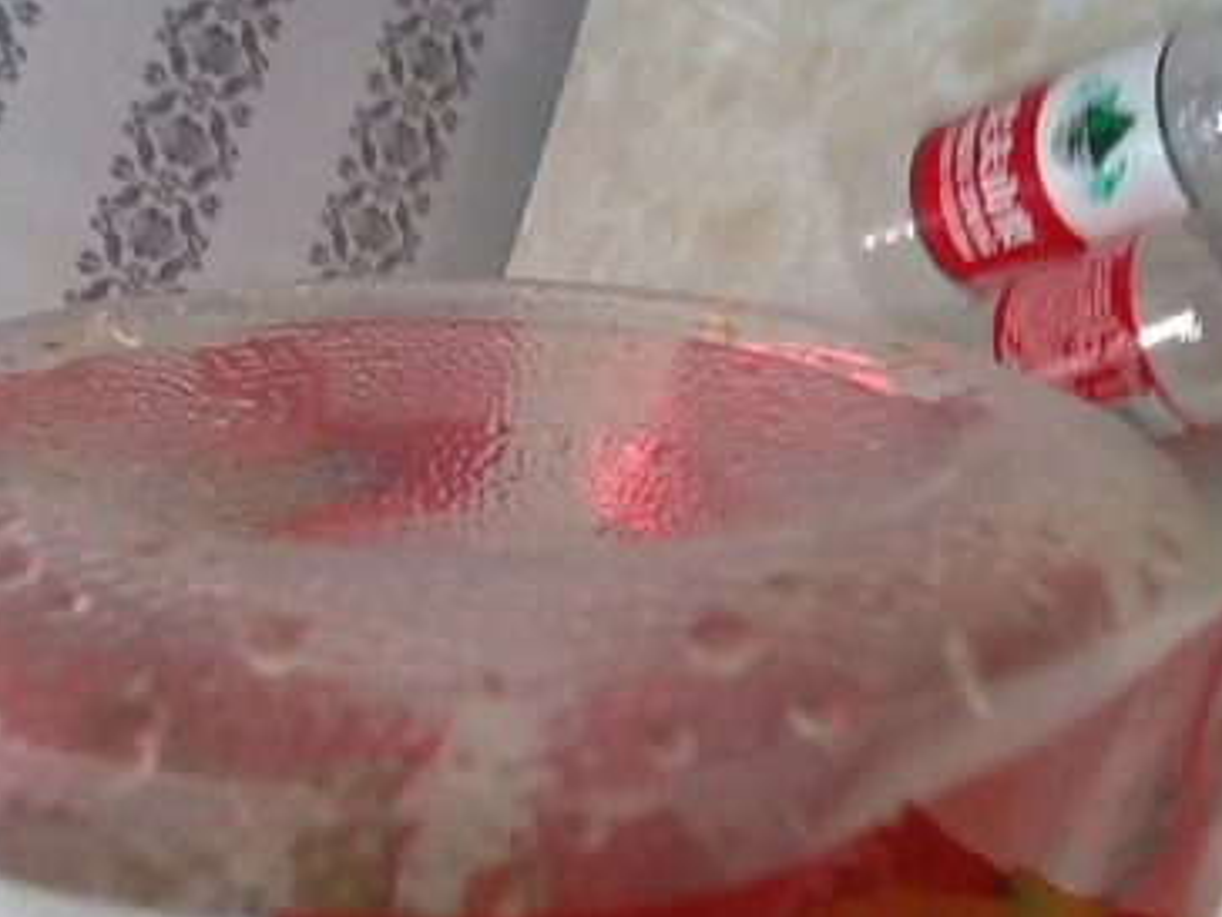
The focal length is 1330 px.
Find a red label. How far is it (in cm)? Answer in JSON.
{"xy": [981, 203], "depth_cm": 42.9}
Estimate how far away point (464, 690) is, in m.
0.05
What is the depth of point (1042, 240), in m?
0.42
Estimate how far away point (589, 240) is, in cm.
75.6
